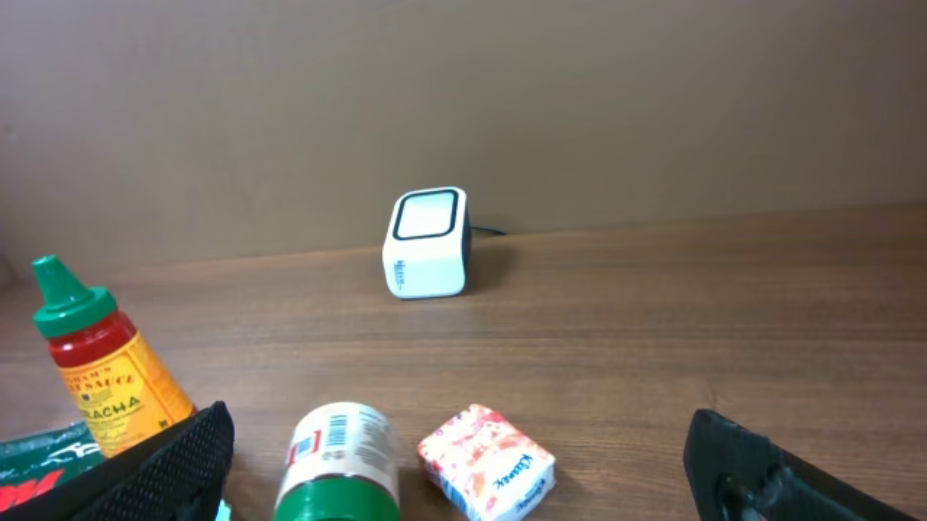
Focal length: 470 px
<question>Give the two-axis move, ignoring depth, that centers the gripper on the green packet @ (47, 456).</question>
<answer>Left: 33 cm and down: 22 cm</answer>
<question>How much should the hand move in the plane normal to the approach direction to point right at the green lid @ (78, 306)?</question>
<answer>Left: 23 cm and down: 7 cm</answer>
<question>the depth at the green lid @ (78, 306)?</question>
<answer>About 28 cm</answer>
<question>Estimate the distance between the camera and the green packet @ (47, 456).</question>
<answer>About 37 cm</answer>
